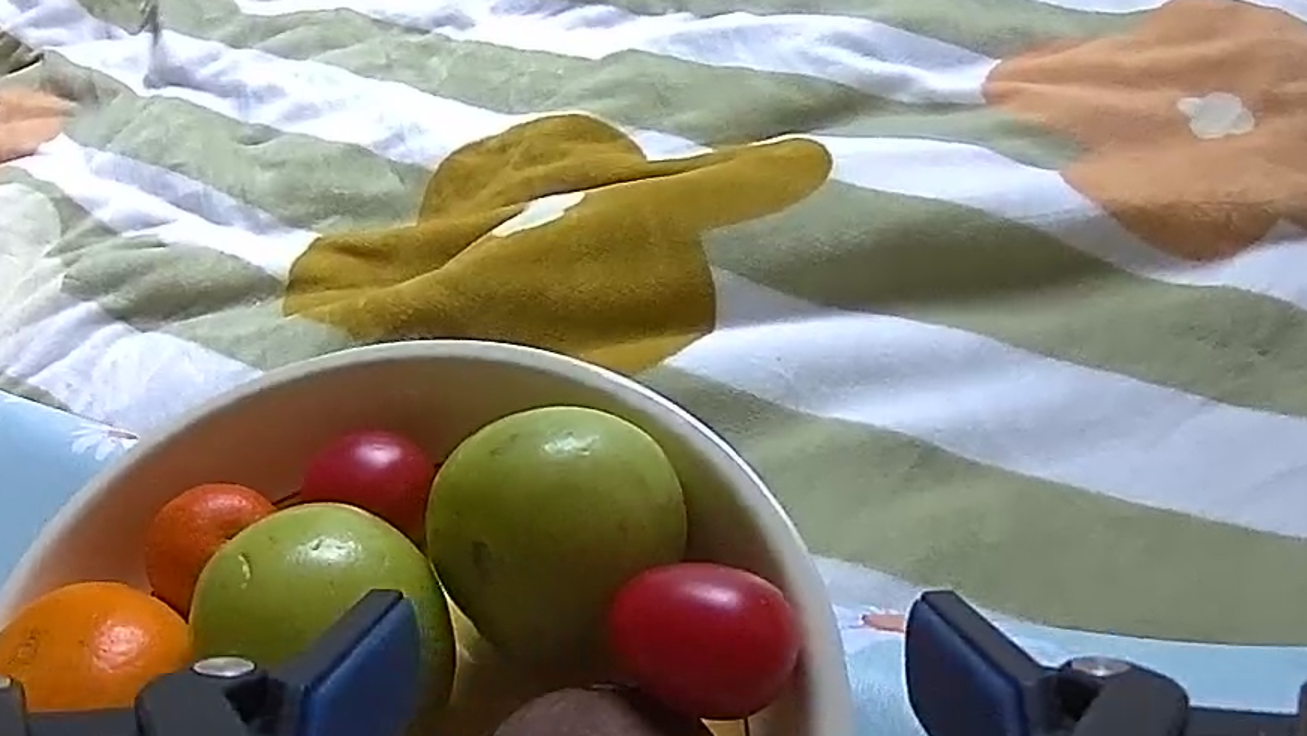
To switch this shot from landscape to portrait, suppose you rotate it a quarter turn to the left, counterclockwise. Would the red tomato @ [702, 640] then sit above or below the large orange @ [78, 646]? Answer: Above.
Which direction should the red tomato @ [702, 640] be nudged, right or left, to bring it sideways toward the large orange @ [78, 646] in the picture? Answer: Left.
